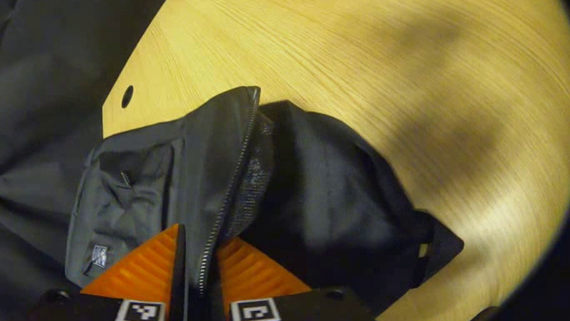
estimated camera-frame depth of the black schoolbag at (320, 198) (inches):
8
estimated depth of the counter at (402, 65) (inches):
8
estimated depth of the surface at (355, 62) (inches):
9
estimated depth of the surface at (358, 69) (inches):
9
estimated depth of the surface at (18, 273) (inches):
16
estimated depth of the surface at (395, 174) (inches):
8
